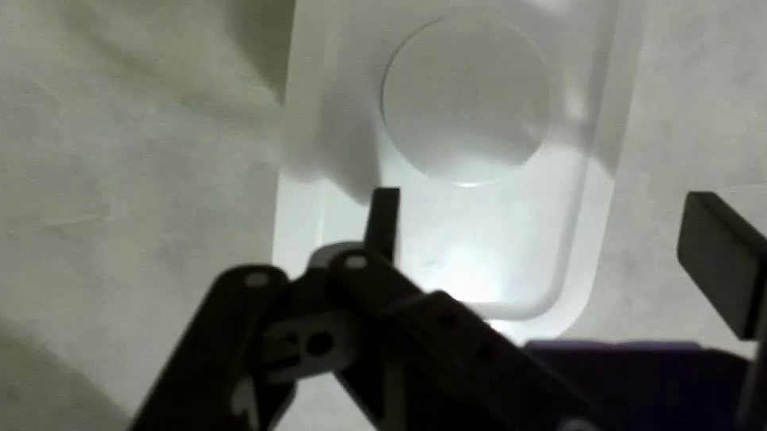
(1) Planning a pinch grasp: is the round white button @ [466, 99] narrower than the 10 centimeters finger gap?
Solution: yes
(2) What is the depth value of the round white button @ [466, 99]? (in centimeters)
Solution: roughly 17.8 centimeters
